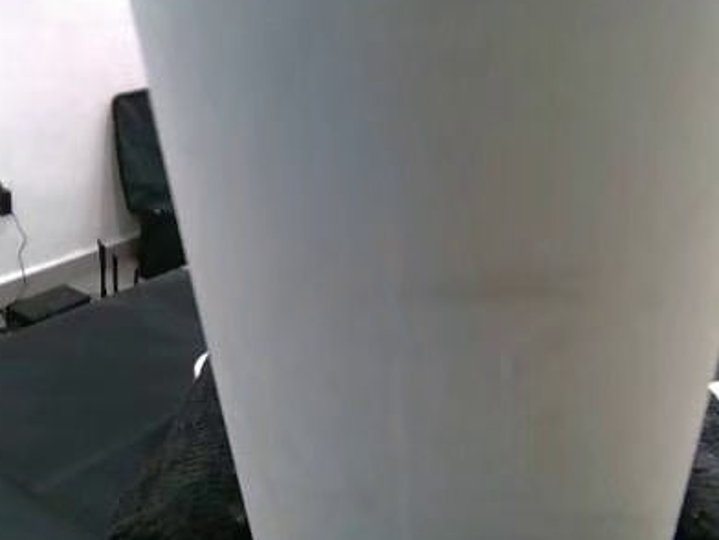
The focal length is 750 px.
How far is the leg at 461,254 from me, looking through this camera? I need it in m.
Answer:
0.049 metres from the camera.
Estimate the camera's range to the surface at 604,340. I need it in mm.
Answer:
Roughly 53 millimetres from the viewpoint.
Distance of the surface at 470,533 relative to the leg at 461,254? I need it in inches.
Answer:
About 0.9 inches.
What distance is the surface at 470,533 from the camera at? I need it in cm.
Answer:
About 5.7 centimetres.
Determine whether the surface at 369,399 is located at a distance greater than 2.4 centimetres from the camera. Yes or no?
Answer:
Yes.
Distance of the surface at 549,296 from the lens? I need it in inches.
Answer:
It's roughly 2.0 inches from the lens.
